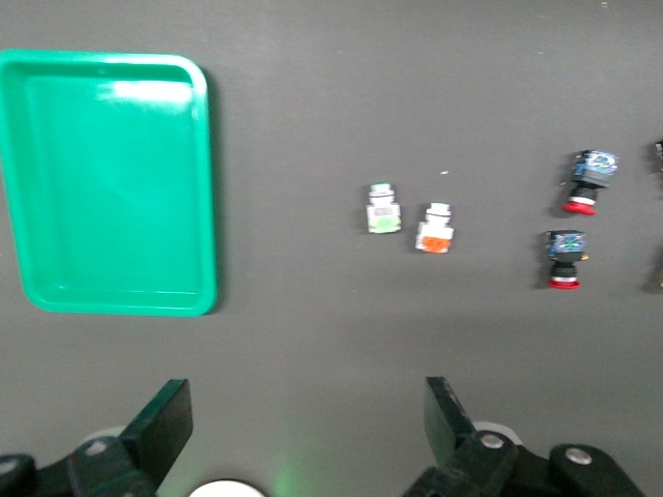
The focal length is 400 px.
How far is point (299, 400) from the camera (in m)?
0.607
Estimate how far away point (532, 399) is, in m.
0.596
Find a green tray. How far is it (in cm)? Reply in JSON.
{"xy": [105, 132], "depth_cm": 51.7}
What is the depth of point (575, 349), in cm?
57.5
